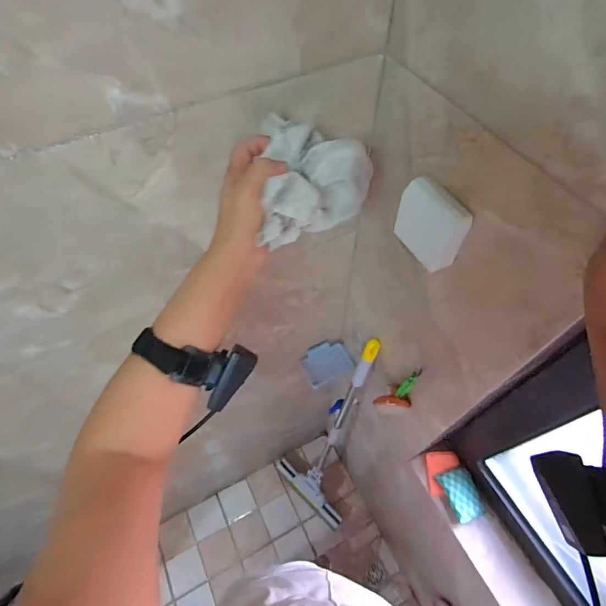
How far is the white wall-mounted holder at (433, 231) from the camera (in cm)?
46.5
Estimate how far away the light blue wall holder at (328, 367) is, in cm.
102.0
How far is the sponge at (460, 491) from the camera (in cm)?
89.6
